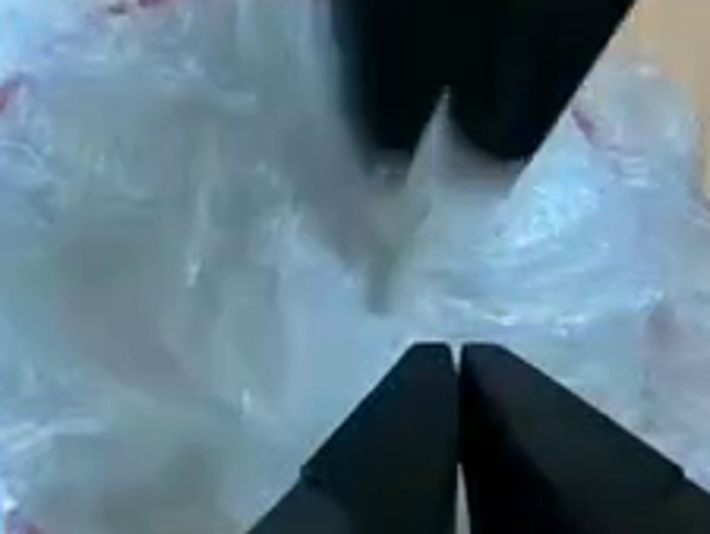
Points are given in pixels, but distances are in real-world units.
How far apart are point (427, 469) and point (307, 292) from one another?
0.054 meters

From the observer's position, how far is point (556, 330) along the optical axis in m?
0.125

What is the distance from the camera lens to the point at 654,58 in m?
0.279

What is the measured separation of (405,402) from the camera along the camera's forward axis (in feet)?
0.292

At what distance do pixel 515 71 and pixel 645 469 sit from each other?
3.7 centimetres

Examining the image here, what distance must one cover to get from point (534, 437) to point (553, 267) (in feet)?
0.160

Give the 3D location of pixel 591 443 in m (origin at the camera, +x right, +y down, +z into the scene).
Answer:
(0.018, 0.014, 0.080)

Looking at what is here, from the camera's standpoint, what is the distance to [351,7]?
0.087 metres

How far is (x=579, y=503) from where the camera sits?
0.071 metres

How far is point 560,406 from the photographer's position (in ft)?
0.291

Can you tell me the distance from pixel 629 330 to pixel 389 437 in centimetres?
5.5

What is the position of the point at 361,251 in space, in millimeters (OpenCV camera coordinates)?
(1, -2, 126)

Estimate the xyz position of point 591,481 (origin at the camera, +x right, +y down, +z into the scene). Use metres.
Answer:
(0.017, 0.015, 0.074)

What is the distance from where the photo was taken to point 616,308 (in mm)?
127

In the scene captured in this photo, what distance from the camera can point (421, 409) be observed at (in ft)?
0.287

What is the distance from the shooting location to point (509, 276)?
0.415 ft
